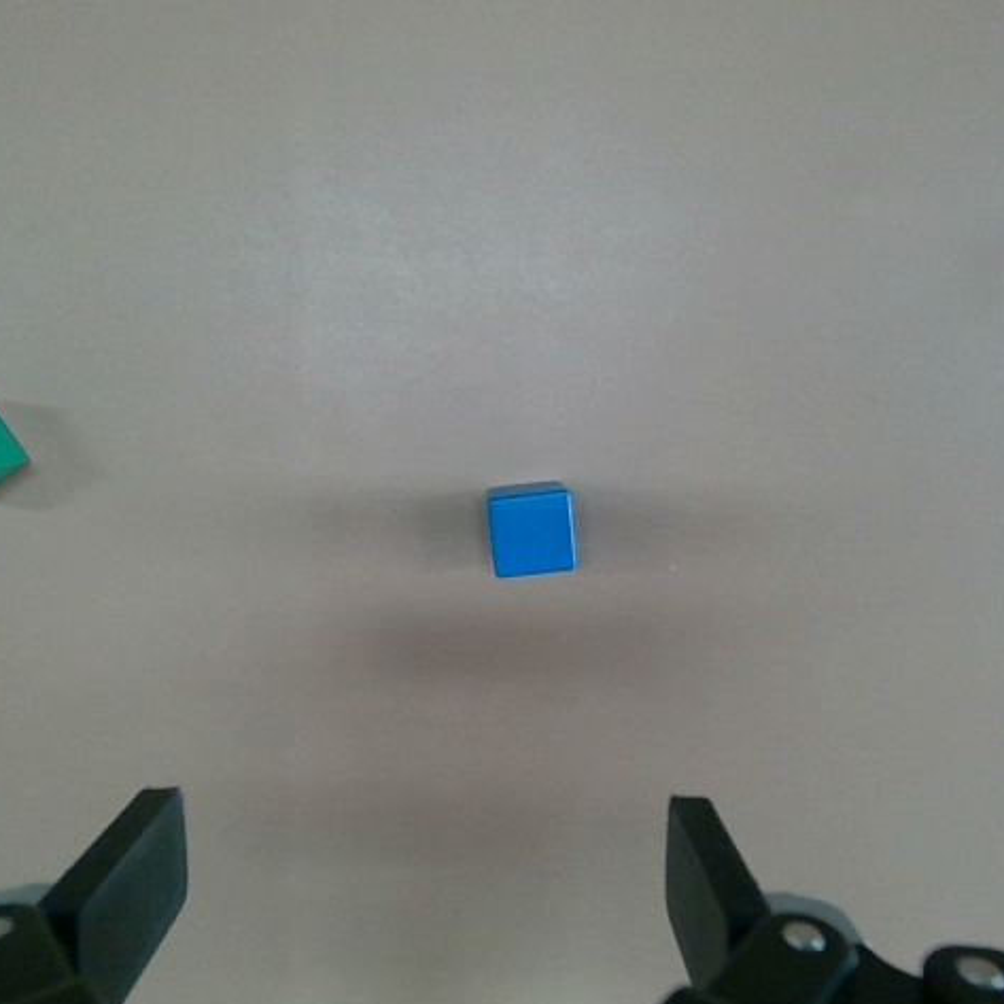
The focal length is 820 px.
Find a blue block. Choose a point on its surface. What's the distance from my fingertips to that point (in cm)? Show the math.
Where the fingertips would meet: pixel (433, 812), depth: about 16.4 cm
Blue block: pixel (531, 518), depth: about 49.6 cm
Ahead = object depth - fingertip depth = 49.6 - 16.4 = 33.2 cm
Right of the fingertips: about 3.7 cm
Down from the fingertips: about -5.6 cm
Distance = sqrt(ahead^2 + right^2 + down^2) = sqrt(33.2^2 + 3.7^2 + (-5.6)^2) = 33.9 cm
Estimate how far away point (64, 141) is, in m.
0.500
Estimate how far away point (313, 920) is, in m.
0.596
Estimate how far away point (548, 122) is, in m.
0.502
